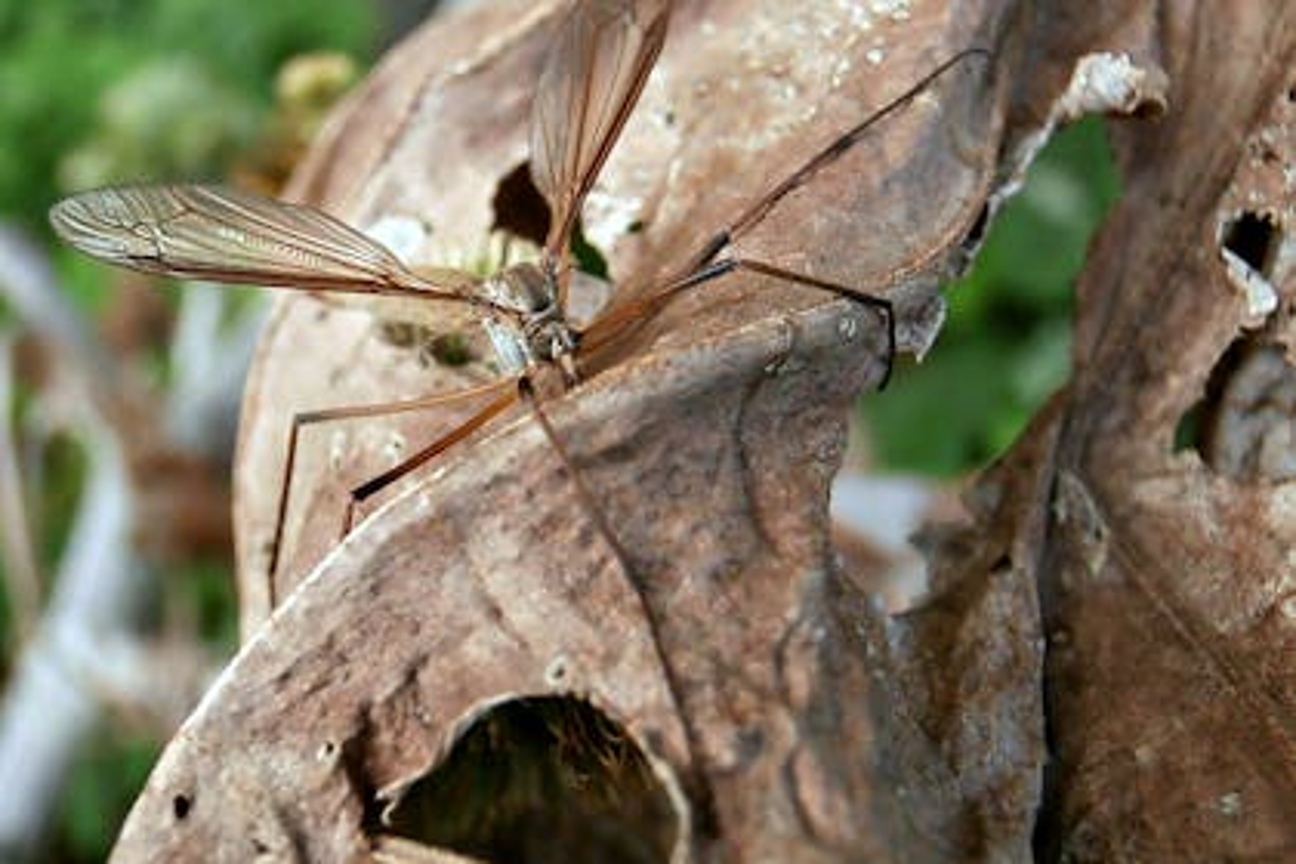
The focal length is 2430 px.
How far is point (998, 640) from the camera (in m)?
0.094
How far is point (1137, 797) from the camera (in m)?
0.092
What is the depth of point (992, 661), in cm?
9.4
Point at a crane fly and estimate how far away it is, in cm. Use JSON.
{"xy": [501, 297], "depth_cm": 10.6}
